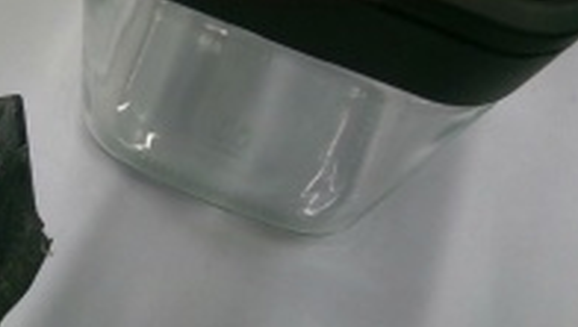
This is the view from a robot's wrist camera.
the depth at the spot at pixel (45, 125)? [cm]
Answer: 14.6
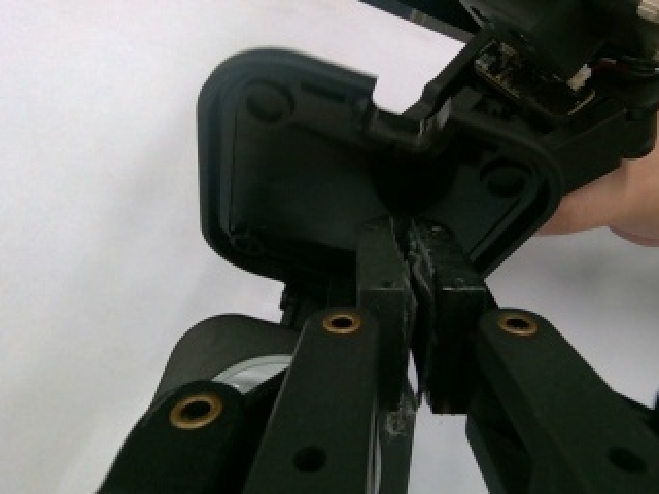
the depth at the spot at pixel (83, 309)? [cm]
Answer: 20.9
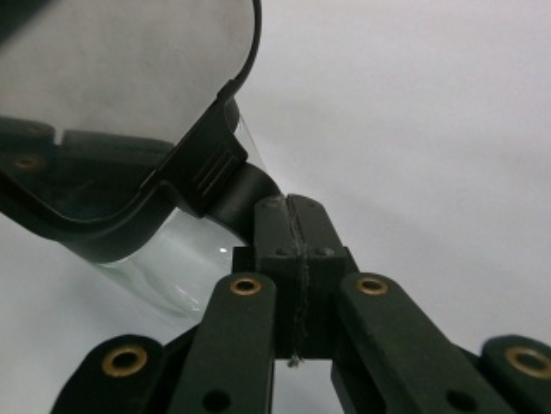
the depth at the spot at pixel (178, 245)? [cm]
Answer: 18.9
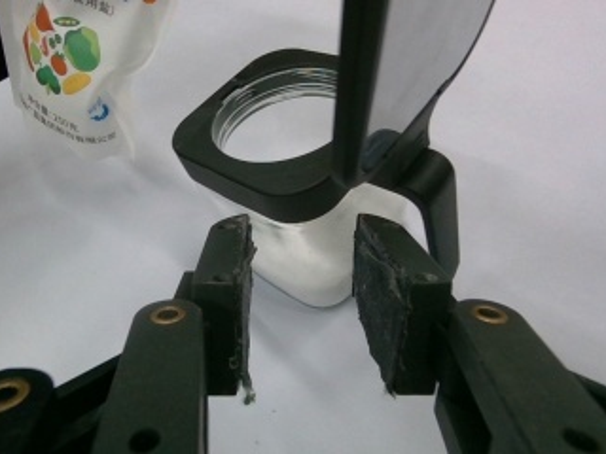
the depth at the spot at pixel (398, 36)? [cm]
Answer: 7.2
